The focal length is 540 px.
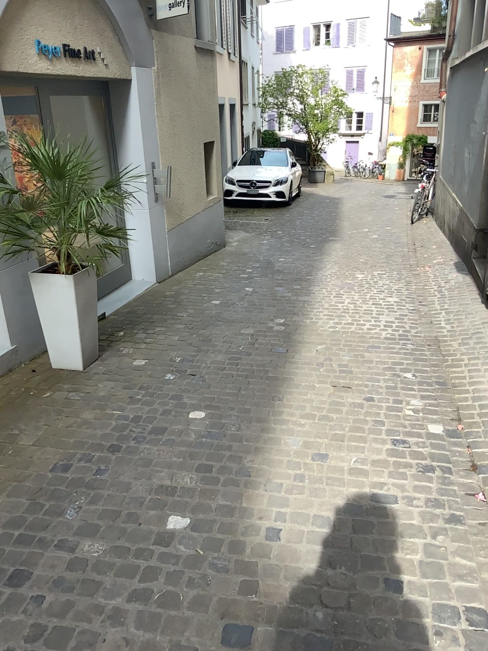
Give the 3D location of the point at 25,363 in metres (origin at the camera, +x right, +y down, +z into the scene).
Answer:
(-1.53, 0.32, 3.82)

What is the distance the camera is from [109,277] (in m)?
4.97

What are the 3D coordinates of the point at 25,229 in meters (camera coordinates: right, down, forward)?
(-1.35, -0.55, 3.36)

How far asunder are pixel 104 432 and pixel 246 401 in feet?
2.83

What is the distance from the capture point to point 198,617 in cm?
183

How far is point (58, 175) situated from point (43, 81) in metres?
1.54

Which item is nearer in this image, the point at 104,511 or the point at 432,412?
the point at 104,511

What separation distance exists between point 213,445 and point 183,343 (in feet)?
4.87

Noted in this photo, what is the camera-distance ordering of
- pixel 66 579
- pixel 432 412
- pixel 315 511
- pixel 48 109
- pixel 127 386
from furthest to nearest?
pixel 48 109
pixel 127 386
pixel 432 412
pixel 315 511
pixel 66 579

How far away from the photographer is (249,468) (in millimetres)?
2660

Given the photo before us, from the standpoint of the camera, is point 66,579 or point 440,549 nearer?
point 66,579

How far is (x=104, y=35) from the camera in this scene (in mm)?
4699

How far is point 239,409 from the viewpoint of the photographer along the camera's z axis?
10.6 feet

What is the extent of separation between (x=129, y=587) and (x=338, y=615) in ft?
2.43

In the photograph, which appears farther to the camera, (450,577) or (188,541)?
(188,541)

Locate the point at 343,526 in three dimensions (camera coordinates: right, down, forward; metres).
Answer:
(0.42, 0.86, 2.25)

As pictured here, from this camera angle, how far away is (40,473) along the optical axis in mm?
2623

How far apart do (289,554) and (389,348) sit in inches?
91.2

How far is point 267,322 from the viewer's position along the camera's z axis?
4656mm

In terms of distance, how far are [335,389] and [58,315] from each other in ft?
6.24

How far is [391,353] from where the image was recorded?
4.02 meters

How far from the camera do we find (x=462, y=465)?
8.72ft

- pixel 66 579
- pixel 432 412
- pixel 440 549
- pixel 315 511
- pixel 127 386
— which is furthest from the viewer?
pixel 127 386
